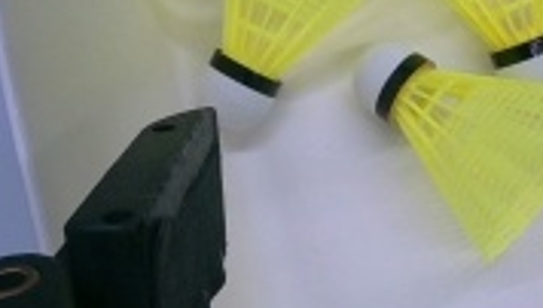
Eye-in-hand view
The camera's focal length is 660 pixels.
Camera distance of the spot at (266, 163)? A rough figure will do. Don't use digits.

Two hundred forty-nine millimetres

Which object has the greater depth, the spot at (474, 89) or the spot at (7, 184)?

The spot at (7, 184)

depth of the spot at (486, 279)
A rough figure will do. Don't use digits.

Two hundred thirty-three millimetres

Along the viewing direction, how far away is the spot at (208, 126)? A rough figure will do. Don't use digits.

One hundred six millimetres

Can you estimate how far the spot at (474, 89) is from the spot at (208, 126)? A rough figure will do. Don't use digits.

One hundred twenty-nine millimetres

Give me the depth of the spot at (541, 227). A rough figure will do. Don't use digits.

Two hundred thirty-four millimetres

